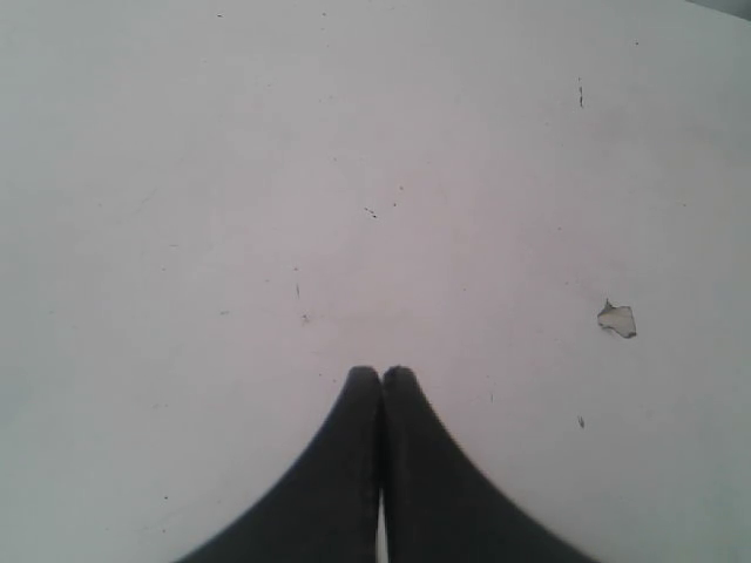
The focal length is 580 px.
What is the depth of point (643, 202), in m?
0.38
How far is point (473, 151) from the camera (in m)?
0.38
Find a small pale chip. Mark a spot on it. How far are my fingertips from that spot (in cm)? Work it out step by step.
Where the fingertips would meet: pixel (382, 409), depth ≈ 12.0 cm
Small pale chip: pixel (616, 319), depth ≈ 30.8 cm
Forward = object depth - fingertip depth = 30.8 - 12.0 = 18.8 cm
Right of the fingertips ≈ 12.6 cm
Down from the fingertips ≈ 0.2 cm
Distance = √(forward² + right² + down²) = √(18.8² + 12.6² + 0.2²) = 22.6 cm
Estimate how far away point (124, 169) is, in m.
0.31
